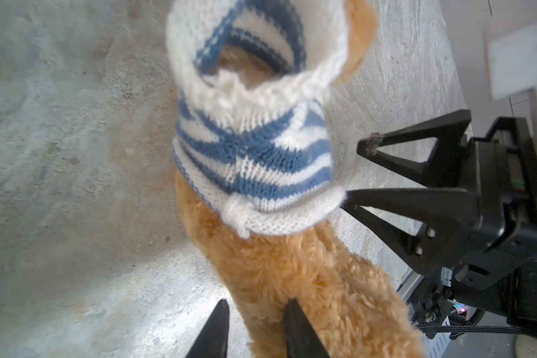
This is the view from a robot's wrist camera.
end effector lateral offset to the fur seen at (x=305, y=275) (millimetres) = 23 right
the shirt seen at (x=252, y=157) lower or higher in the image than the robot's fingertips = higher
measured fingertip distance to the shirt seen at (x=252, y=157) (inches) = 3
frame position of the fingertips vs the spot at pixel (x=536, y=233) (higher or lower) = lower
